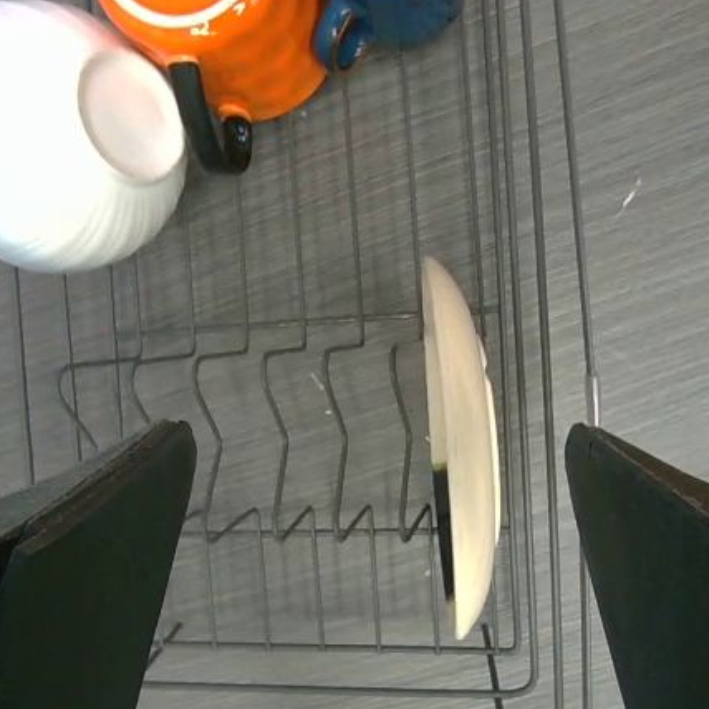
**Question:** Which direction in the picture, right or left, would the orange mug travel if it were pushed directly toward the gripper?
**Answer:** right

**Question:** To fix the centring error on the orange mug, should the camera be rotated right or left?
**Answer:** left

